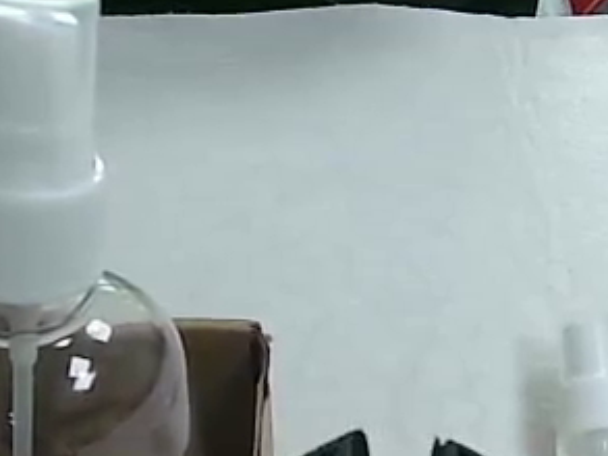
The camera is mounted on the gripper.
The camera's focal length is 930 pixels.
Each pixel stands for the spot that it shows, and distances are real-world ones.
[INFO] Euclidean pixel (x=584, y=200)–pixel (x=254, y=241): 11.7 cm
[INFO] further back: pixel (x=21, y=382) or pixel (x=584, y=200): Pixel (x=584, y=200)
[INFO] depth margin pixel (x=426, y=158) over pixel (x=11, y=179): 21.4 cm
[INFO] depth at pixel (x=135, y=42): 41.4 cm
